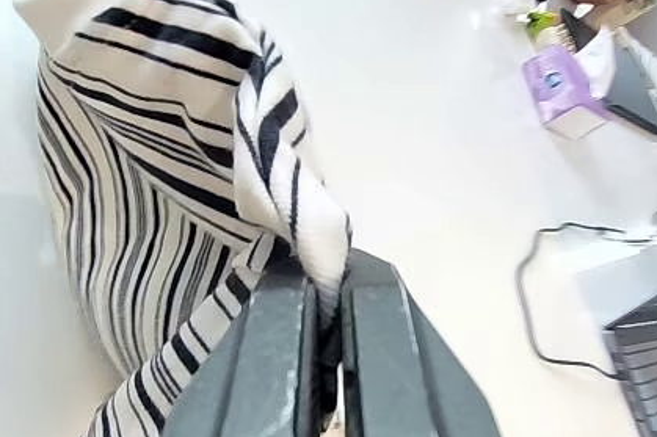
Prompt: How long is the purple tissue pack in cm? A rough figure will do.
Response: 15 centimeters

Prompt: Estimate the distance between the camera and the cloth at pixel (184, 182). I need it in cm. A rough figure will do.
Response: 12 centimeters

